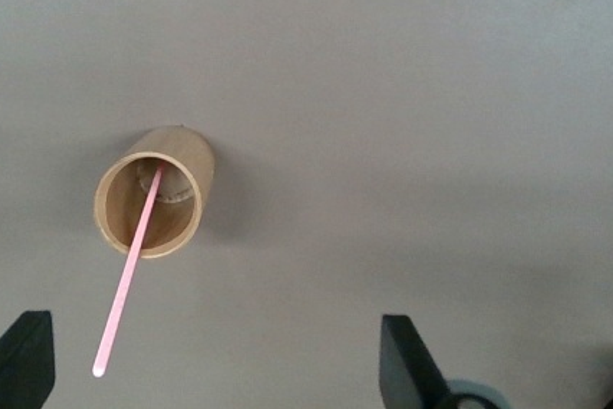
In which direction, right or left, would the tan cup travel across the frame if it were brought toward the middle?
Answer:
right
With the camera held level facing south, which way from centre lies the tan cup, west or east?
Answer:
east
